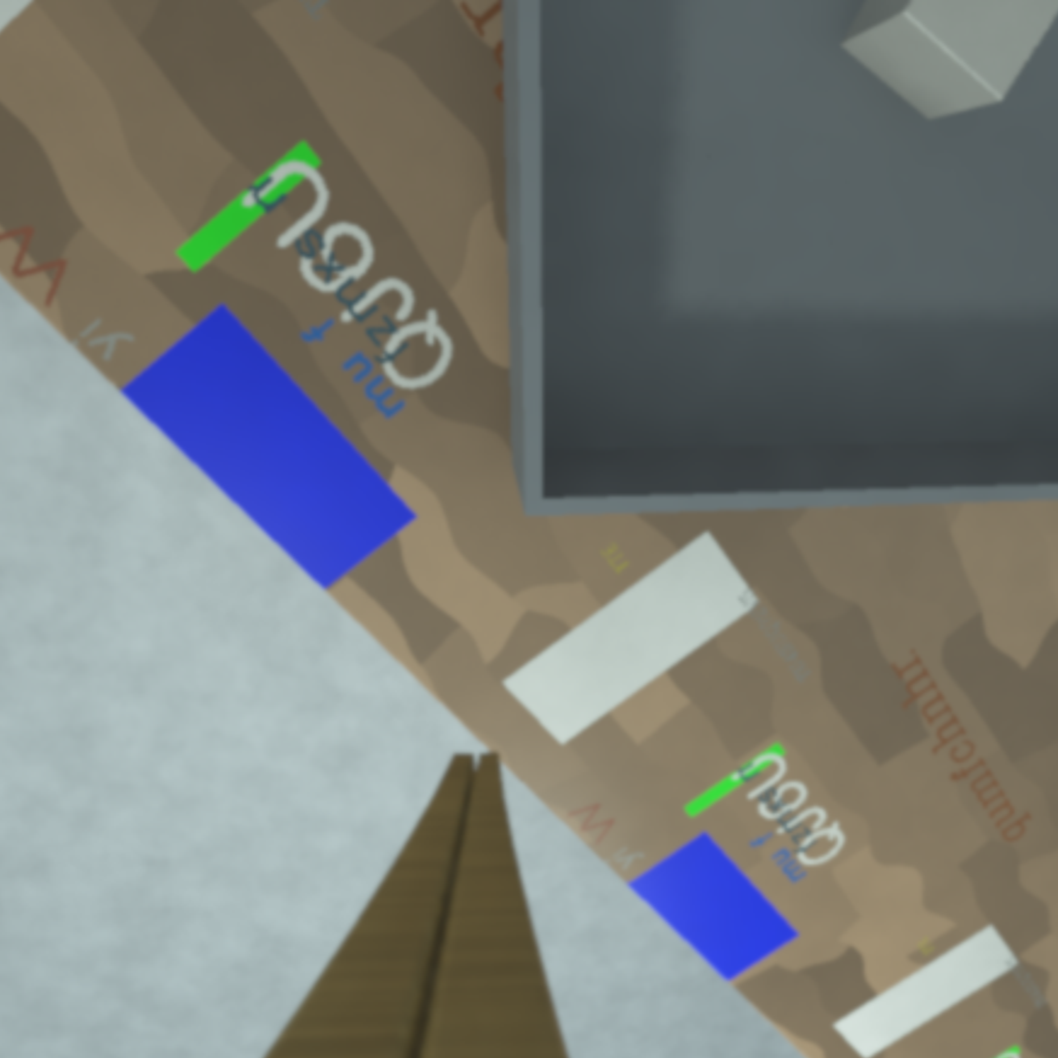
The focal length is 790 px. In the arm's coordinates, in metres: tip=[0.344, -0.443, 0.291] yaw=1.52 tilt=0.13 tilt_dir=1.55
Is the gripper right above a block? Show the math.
Block: pixel (950, 47)
Going straight down, the gripper lands at: (464, 428)
Gap right in the picture ≈ 0.146 m
Gap up in the picture ≈ 0.113 m
Picture right, in the arm's axes = (cos(yaw), sin(yaw)) = (cos(1.52), sin(1.52)) = (0.051, 0.999)
Picture up, in the arm's axes = (-sin(yaw), cos(yaw)) = (-0.999, 0.051)
Move = gap right * picture right + gap up * picture up = 0.146 * (0.051, 0.999) + 0.113 * (-0.999, 0.051) = (-0.105, 0.152) m
Target = tip + move = (0.344, -0.443) + (-0.105, 0.152) = (0.239, -0.291) m
Distance to move = sqrt((-0.105)^2 + 0.152^2) = 0.185 m
Lined up (within 0.02 m)? 0.185 >= 0.02, so no
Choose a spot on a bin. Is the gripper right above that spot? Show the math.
Bin: pixel (926, 255)
Going straight down, the gripper lands at: (464, 428)
Gap right in the picture ≈ 0.172 m
Gap up in the picture ≈ 0.056 m
Picture right, in the arm's axes = (cos(yaw), sin(yaw)) = (cos(1.52), sin(1.52)) = (0.051, 0.999)
Picture up, in the arm's axes = (-sin(yaw), cos(yaw)) = (-0.999, 0.051)
Move = gap right * picture right + gap up * picture up = 0.172 * (0.051, 0.999) + 0.056 * (-0.999, 0.051) = (-0.047, 0.175) m
Target = tip + move = (0.344, -0.443) + (-0.047, 0.175) = (0.297, -0.268) m
Distance to move = sqrt((-0.047)^2 + 0.175^2) = 0.181 m
Lined up (within 0.02 m)? 0.181 >= 0.02, so no
